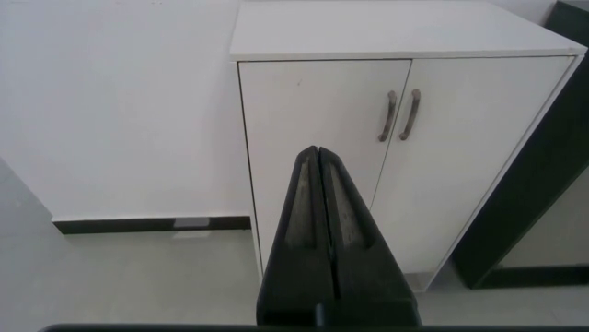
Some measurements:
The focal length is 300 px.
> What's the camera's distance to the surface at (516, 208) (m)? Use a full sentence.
The estimated depth of the surface at (516, 208) from the camera is 0.793 m.
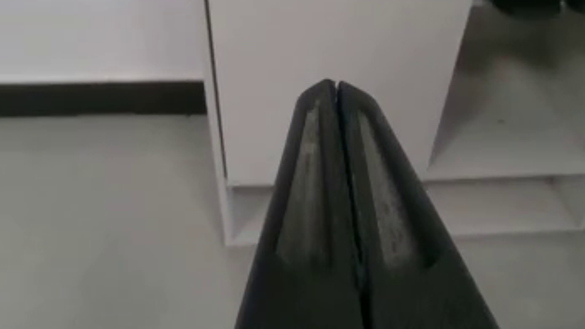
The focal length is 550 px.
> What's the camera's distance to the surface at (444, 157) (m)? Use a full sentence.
The estimated depth of the surface at (444, 157) from the camera is 0.735 m.
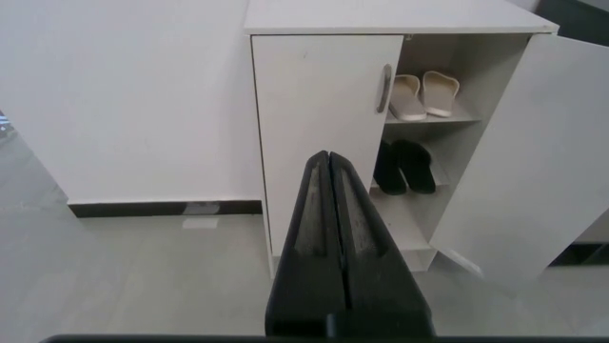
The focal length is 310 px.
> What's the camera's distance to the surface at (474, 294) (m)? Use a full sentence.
The estimated depth of the surface at (474, 294) from the camera is 1.009 m.
